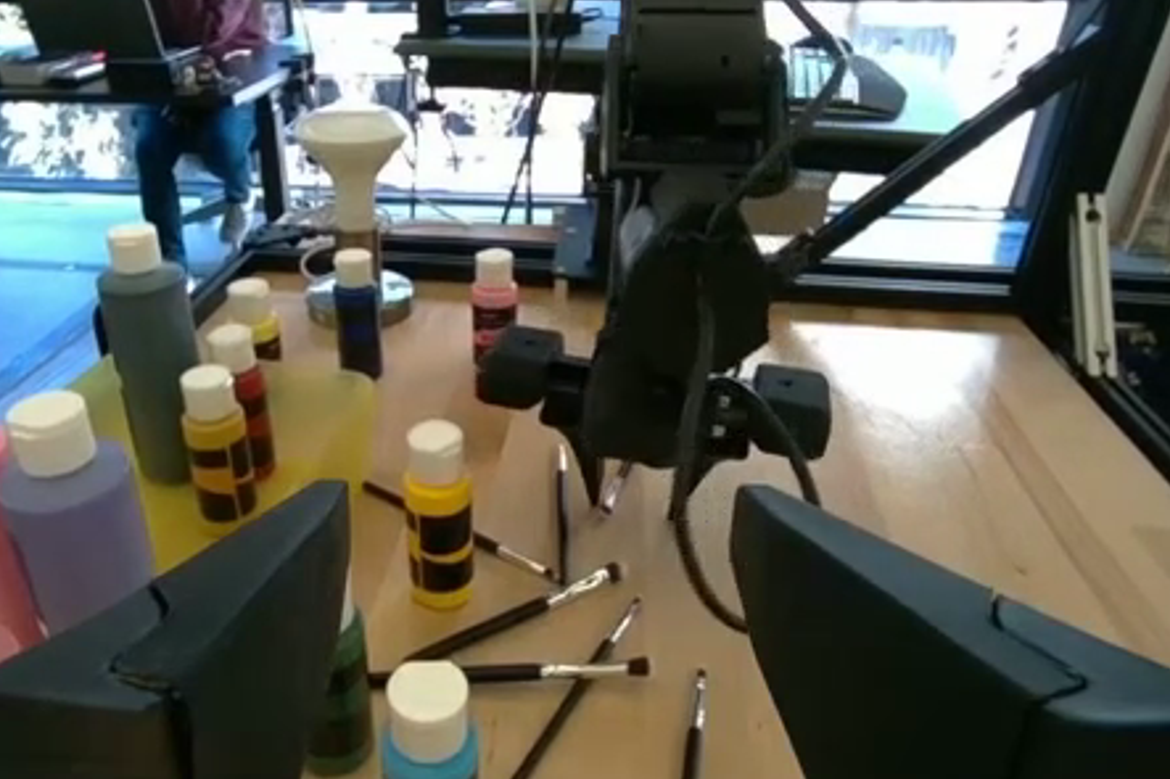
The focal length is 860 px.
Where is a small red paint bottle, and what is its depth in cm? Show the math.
Pixel: (231, 336)
Opposite edges: (227, 327), (267, 477)
Apparent span = sqrt((267 - 227)**2 + (477 - 327)**2) = 155 px
Real span ~ 9.9 cm
Distance from the camera = focal length * real span / apparent span = 860 * 9.9 / 155 = 54.9 cm
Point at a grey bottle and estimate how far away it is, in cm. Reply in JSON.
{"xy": [143, 283], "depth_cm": 48.4}
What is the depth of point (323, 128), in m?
0.694
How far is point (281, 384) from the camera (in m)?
0.554
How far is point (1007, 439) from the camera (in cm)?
58.3
